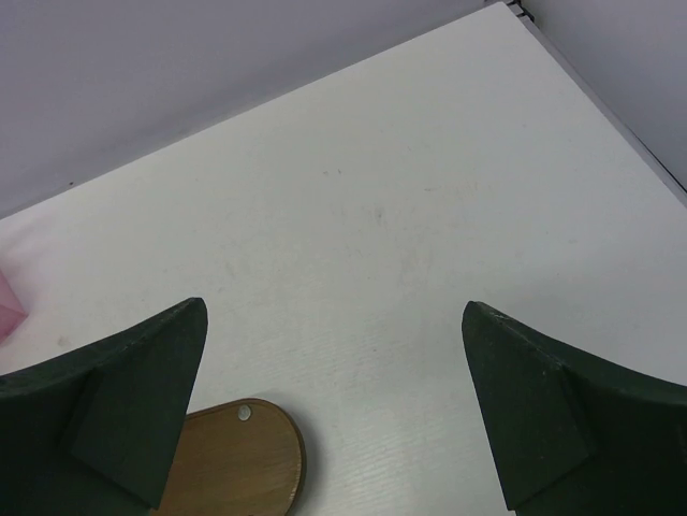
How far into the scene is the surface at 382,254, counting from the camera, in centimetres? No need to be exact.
Roughly 40 cm.
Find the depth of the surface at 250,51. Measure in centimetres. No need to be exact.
That's 55 cm.
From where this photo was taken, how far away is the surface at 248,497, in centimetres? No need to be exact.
About 30 cm.
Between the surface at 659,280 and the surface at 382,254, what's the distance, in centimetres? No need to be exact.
roughly 22 cm
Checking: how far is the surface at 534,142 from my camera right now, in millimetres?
I'd estimate 405 mm.
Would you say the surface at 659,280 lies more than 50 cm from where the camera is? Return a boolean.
False
